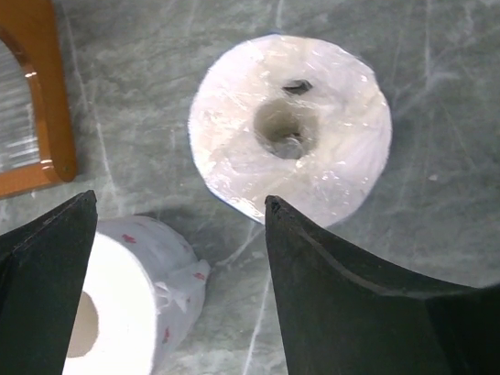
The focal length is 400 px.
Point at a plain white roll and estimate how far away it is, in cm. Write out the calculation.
Position in the image: (289, 117)
Edges: (188, 123), (391, 136)
Size in the image = √((391 − 188)² + (136 − 123)²) = 203 px
Physical size ≈ 10.9 cm
Depth = focal length × physical size / size in the image = 400 × 10.9 / 203 = 21.5 cm
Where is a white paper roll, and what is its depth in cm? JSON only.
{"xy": [146, 274], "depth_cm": 21.4}
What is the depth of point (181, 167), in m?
0.336
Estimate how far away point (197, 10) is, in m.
0.351
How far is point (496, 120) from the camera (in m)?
0.284
